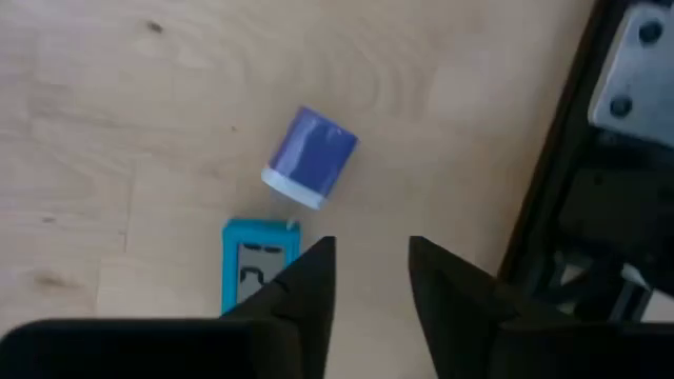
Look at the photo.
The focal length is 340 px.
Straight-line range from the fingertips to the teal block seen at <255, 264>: 77 mm.
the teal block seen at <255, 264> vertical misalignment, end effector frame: 35 mm down.
